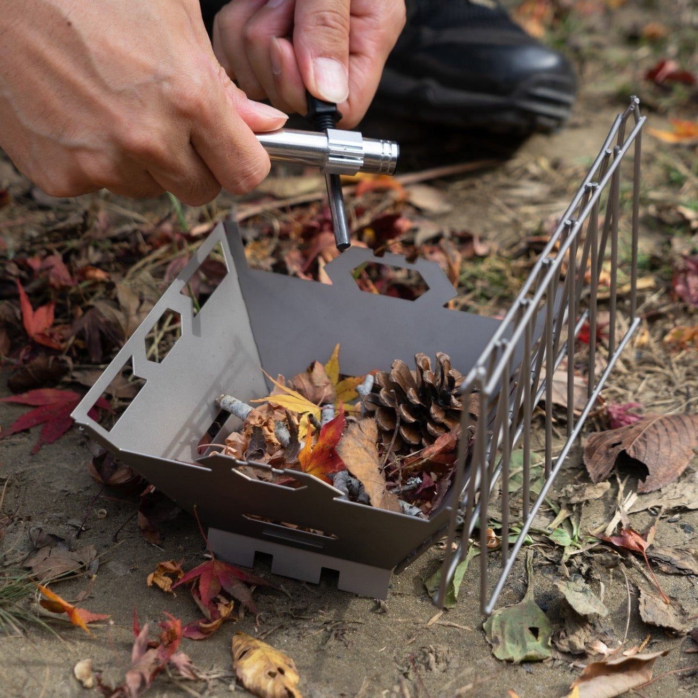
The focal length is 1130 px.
Let me know the depth of the folding wire frame at [543, 354].
a: 32.9 inches b: 19.0 inches c: 11.0 inches
=> b
The pine cone at [416, 402] is how far from the camera?
a: 30.7 inches b: 20.2 inches
=> b
Please estimate how far the folding wire frame at [543, 354] lies from the pine cone at [416, 402].
a: 2.5 inches b: 3.8 inches c: 5.6 inches
=> a
the camera and the chrome metal tool at [331, 156] more than 40 inches apart?
a: Yes b: No
=> b
From this vantage point, how far off is the surface at [276, 152]?
a: 12.7 inches b: 20.3 inches c: 52.1 inches d: 32.5 inches
=> b
What distance is the surface at [481, 327] from the camera at?
a: 13.8 inches b: 8.8 inches c: 21.6 inches
=> c
